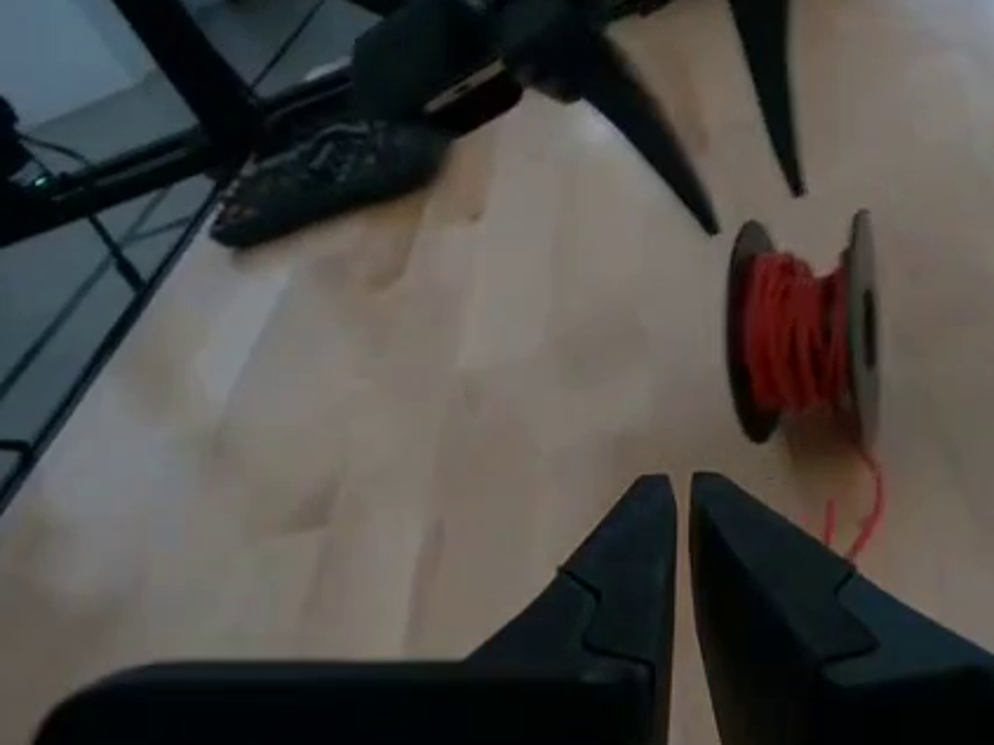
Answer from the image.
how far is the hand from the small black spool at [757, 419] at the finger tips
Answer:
0.119 meters
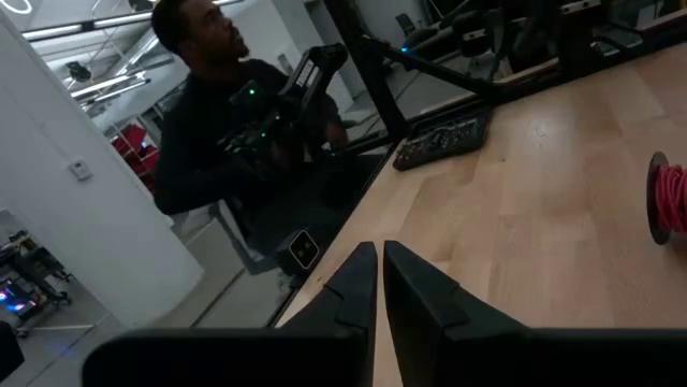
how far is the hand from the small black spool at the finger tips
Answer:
0.269 meters
